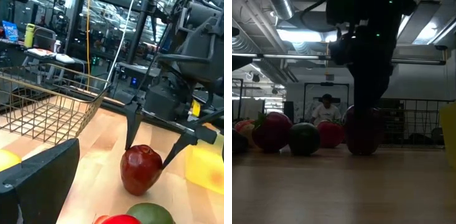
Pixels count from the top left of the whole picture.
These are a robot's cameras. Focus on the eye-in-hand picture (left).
wrist cam up-down from the tool axis to the apple at x=140, y=171 (cm) = 15 down
